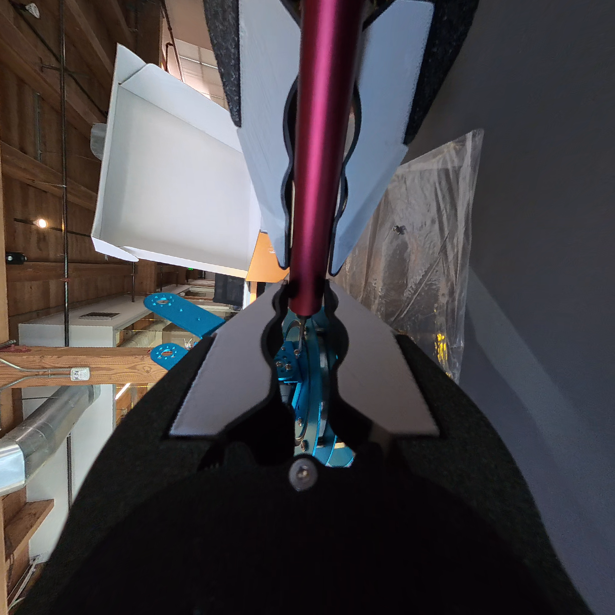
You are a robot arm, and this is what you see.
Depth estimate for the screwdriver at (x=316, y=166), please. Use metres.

The camera is 0.101 metres from the screwdriver at (x=316, y=166).

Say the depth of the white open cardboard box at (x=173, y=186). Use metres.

Close to 0.533 metres.

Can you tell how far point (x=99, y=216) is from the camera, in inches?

Approximately 15.8 inches.

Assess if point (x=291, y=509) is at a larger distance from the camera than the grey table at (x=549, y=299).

No

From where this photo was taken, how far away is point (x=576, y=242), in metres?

Approximately 0.099 metres.

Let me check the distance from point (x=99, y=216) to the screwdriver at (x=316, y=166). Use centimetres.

Around 45.2 centimetres, point to point.

